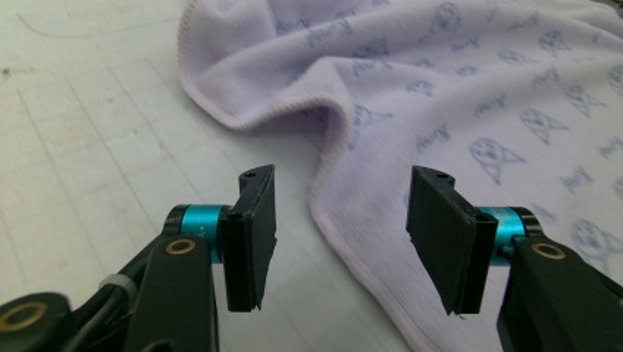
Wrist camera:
(1) Estimate how far point column 388, row 100 lies from point column 131, row 297 in the physical scene. A rough figure will do.
Solution: 6 inches
(2) Distance, point column 193, row 72 to point column 106, row 156? A rough figure will do.
Solution: 2 inches
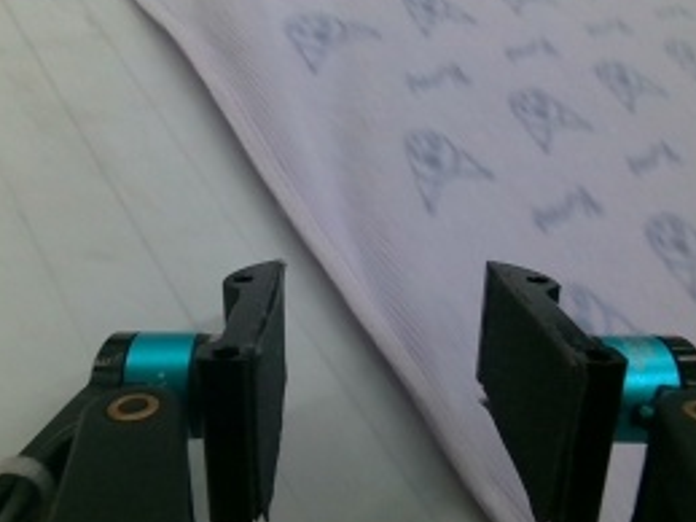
(3) Estimate how far point column 689, row 364 lies from point column 149, row 47 in the physical scene. A rough figure will do.
Solution: 6 inches
(4) Distance, point column 407, row 334 to point column 227, row 208? A rough figure will do.
Solution: 2 inches
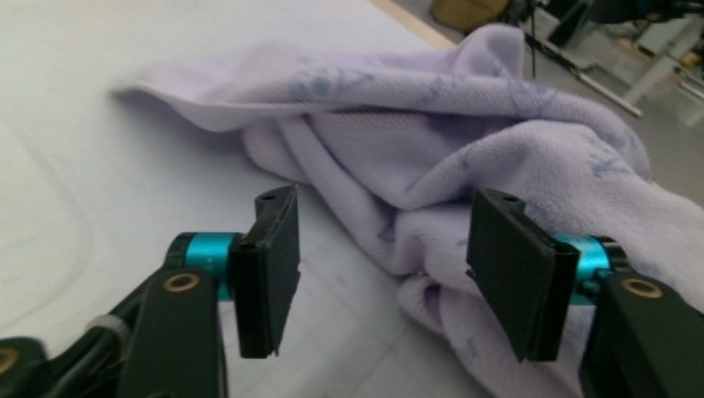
(5) Estimate how far point column 224, row 277 lies from point column 14, row 320 in the physical scene. A rough figure will do.
Solution: 3 inches
(6) Distance, point column 269, row 111 to point column 455, row 144? A rough figure will do.
Solution: 3 inches
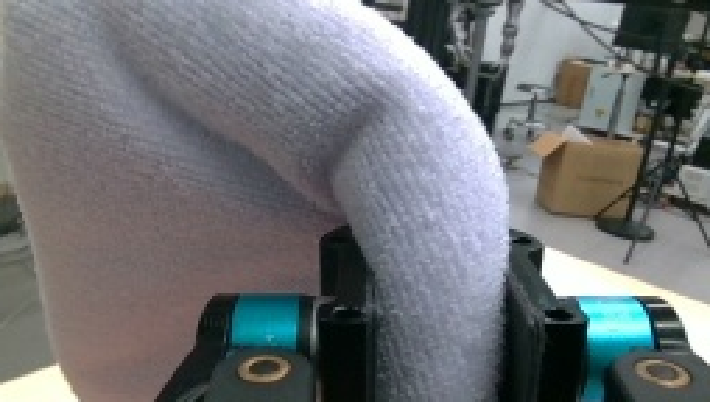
(7) Estimate how far point column 672, row 258 lies from point column 177, row 311 in the physical scene. A rough figure will do.
Solution: 111 inches
(8) Distance, point column 364, row 163 to point column 4, row 216? A rough figure will do.
Solution: 95 inches
